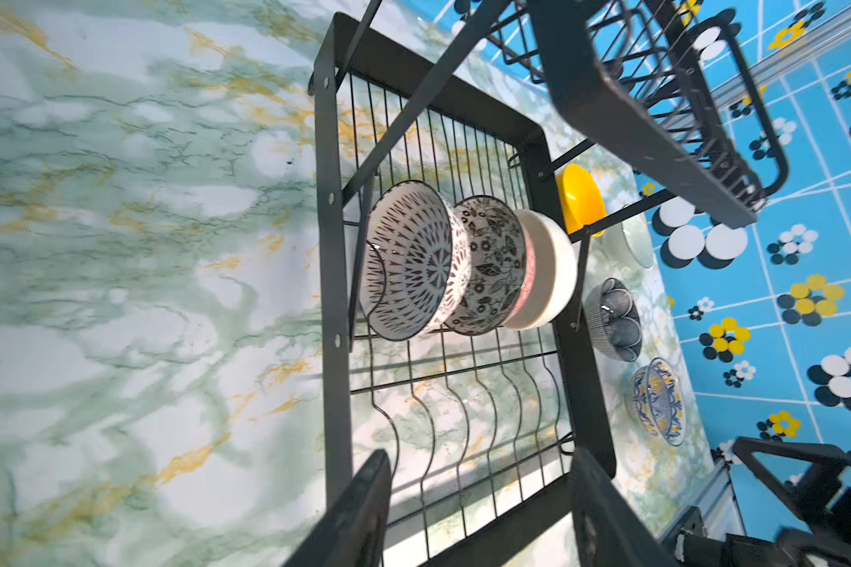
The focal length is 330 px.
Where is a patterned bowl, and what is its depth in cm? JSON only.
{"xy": [417, 268], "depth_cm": 27.3}
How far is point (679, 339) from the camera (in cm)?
80.2
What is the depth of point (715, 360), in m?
0.743
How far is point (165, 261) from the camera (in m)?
0.218
